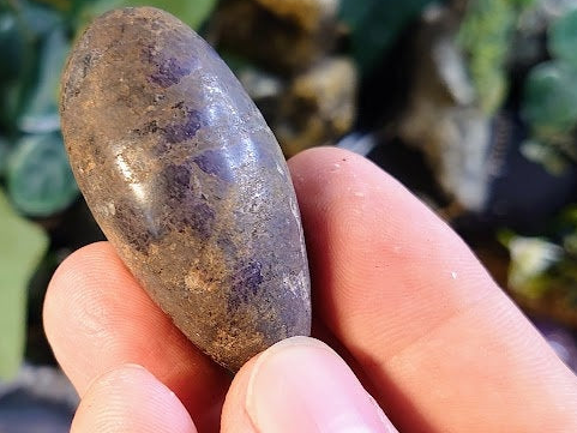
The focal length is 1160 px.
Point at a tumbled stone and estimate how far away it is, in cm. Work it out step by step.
Pixel: (187, 184)
Opposite edges: (101, 17), (268, 346)
Apparent size = sqrt((268 - 101)**2 + (346 - 17)**2) = 369 px
Physical size ~ 4.6 cm
Depth = focal length * physical size / apparent size = 1160 * 4.6 / 369 = 14.5 cm
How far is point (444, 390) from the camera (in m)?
0.172
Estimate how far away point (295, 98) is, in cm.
27.6
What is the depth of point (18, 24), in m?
0.231
